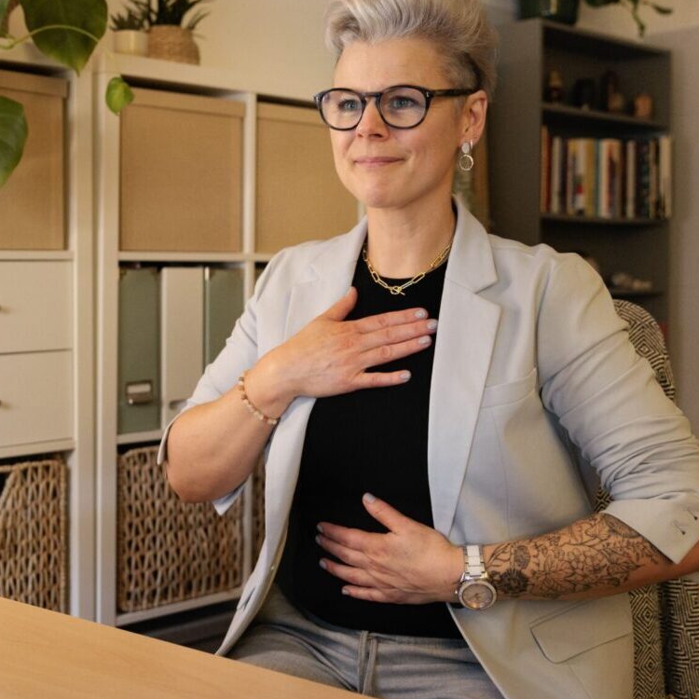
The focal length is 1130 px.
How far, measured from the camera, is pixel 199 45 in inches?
138

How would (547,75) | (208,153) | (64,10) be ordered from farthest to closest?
(547,75) → (208,153) → (64,10)

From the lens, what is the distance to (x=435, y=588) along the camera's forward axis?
1.40m

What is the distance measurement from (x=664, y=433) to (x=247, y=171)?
6.23 ft

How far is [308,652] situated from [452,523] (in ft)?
0.89

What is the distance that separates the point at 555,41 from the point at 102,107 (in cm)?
229

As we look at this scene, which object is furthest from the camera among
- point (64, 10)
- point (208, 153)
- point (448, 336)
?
point (208, 153)

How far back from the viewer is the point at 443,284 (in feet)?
5.34

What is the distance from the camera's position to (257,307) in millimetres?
1734

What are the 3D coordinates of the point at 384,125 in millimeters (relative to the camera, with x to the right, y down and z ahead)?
(49, -313, 1576)

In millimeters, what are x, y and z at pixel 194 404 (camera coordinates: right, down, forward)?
(-232, 83, 1694)

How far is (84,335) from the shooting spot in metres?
2.79

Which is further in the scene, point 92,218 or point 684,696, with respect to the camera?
point 92,218

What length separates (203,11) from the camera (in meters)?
3.49

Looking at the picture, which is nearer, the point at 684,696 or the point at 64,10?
the point at 684,696

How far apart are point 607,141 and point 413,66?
9.82 ft

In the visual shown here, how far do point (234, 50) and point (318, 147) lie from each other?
55cm

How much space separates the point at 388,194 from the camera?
63.0 inches

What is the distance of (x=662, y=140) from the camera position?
4.53 metres

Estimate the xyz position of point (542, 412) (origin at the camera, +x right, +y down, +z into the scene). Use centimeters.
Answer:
(26, 9, 152)

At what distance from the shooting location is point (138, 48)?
2.99 metres

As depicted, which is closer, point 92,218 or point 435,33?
point 435,33

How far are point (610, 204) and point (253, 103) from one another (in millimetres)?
1864
